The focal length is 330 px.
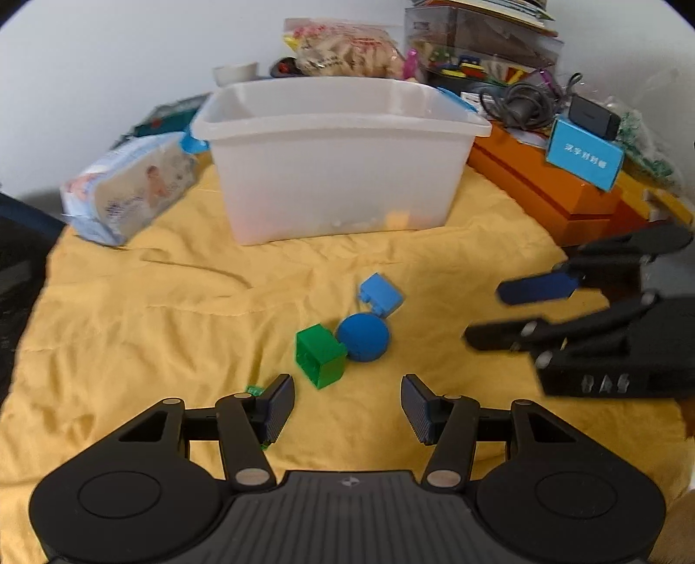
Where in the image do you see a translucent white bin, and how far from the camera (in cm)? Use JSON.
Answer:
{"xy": [335, 156], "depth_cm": 26.2}

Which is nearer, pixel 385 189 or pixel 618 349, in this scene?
pixel 618 349

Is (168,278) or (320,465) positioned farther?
(168,278)

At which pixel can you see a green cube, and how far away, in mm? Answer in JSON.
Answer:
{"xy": [321, 356], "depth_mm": 205}

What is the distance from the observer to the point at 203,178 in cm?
40.3

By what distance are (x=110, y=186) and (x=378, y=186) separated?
0.292 metres

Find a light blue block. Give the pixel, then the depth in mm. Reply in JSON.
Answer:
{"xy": [380, 293], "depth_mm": 262}

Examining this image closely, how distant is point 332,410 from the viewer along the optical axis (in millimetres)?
211

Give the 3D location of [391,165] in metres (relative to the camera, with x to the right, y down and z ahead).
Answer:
(0.040, -0.133, 0.279)

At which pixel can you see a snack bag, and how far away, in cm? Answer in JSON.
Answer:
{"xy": [348, 50], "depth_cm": 48.4}

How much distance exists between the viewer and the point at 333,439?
0.197 m

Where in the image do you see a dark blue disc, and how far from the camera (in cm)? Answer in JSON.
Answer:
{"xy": [363, 337], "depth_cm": 24.3}

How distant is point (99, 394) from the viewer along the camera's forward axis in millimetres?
193

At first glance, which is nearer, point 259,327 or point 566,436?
point 566,436

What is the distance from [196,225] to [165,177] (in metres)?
0.092

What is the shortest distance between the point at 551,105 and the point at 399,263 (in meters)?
0.436

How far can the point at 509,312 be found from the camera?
0.895 feet

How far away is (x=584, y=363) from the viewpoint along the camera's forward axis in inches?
3.87

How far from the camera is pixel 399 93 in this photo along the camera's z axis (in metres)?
0.360

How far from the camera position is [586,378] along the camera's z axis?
9.7 cm

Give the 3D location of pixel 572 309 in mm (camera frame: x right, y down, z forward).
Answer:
(231, 2, 277)

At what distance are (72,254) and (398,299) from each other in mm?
384
